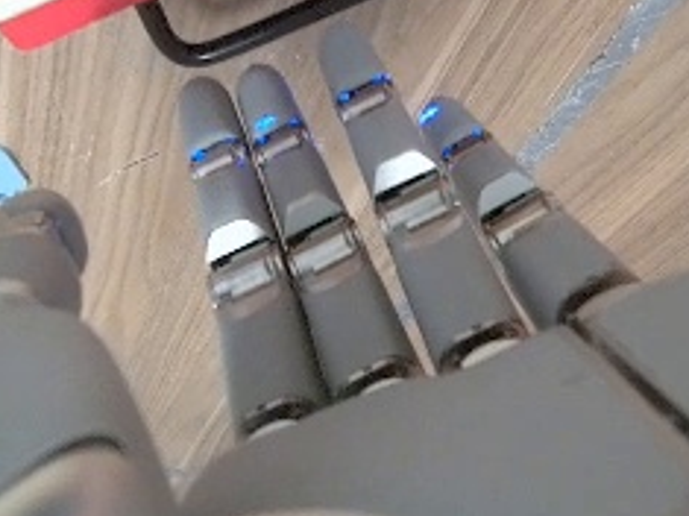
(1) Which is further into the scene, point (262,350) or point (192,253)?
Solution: Point (192,253).
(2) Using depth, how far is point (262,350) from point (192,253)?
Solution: 29.2 cm.
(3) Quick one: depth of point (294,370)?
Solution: 10.1 cm.
